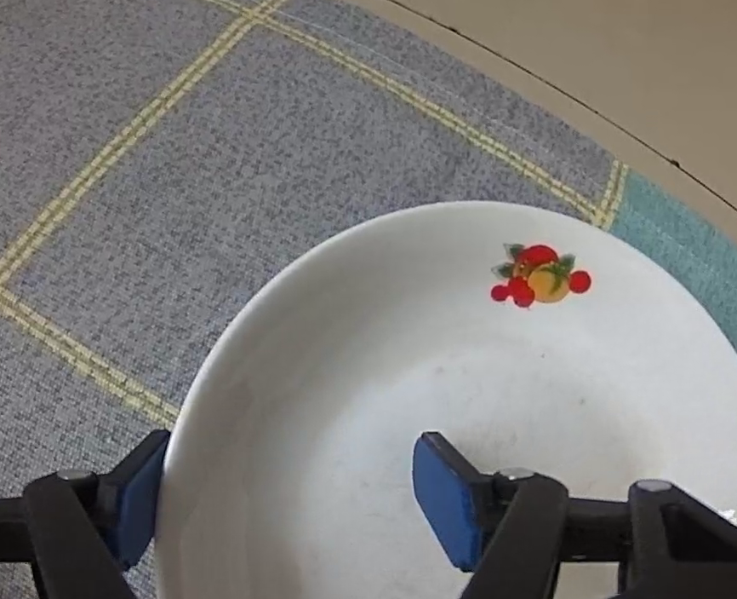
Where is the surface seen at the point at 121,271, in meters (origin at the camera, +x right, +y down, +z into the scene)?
(-0.074, -0.008, 0.182)

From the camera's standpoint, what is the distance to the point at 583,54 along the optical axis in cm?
27.7

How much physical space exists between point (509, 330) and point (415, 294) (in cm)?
3.1

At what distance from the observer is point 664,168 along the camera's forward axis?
0.26m

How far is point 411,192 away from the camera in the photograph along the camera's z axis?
8.56 inches

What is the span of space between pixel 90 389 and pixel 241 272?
0.06m

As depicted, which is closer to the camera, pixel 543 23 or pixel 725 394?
pixel 725 394

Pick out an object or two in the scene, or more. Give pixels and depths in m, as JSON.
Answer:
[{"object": "blue-grey checked cloth", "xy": [51, 105], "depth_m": 0.200}]

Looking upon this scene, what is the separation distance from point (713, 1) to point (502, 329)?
326mm

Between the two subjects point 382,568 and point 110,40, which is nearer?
point 382,568

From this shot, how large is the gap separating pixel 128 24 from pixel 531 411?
8.05 inches

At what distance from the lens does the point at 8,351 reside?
0.16 metres

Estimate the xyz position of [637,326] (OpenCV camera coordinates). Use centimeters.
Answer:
(8.1, 0.8, 17.9)

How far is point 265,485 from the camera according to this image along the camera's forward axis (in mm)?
149

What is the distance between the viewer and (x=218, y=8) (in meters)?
0.23

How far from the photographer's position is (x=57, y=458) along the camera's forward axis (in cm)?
15.5

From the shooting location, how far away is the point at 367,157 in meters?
0.22

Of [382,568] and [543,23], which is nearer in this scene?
[382,568]
